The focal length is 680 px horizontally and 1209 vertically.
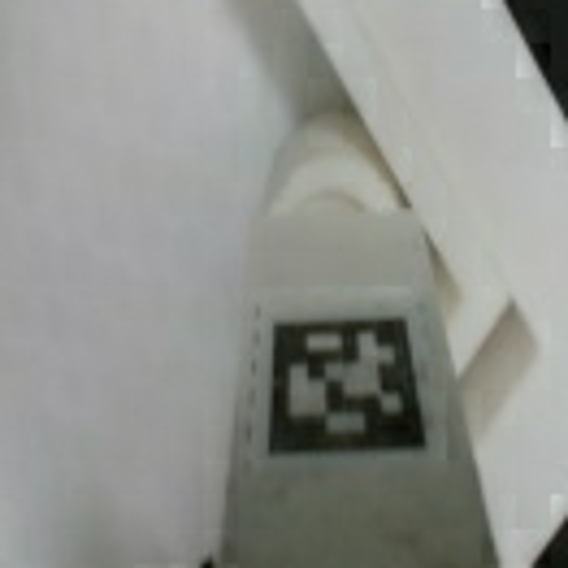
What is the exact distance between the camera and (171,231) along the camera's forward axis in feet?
0.553

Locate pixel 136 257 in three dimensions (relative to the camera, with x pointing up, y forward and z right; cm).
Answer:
(0.4, 17.1, -3.6)

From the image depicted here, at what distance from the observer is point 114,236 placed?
0.170m

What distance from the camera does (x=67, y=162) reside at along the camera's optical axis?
0.168m

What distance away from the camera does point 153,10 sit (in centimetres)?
15.9

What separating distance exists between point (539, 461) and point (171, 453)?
0.300 feet

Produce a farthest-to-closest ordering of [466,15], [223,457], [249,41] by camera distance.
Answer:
[223,457]
[249,41]
[466,15]

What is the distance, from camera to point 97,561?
18.8 centimetres

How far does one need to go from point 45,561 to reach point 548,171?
14.1 centimetres

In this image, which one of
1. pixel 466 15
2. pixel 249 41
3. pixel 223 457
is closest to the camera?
pixel 466 15

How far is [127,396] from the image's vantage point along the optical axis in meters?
0.178

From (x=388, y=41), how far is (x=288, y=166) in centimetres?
3.2

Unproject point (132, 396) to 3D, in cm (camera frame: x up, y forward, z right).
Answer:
(-1.6, 17.8, -3.9)

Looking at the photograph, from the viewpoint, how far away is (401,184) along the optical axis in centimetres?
13.5

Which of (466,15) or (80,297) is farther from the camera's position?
(80,297)

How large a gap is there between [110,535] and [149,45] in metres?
0.075

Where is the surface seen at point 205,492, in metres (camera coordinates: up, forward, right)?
(-0.031, 0.181, -0.020)

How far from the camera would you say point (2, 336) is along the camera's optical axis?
178 millimetres

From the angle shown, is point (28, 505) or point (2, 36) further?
point (28, 505)

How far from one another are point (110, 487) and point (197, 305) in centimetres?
3.8

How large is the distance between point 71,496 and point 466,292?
0.358 feet

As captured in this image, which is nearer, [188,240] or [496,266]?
[496,266]

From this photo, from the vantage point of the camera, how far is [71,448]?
18.3cm
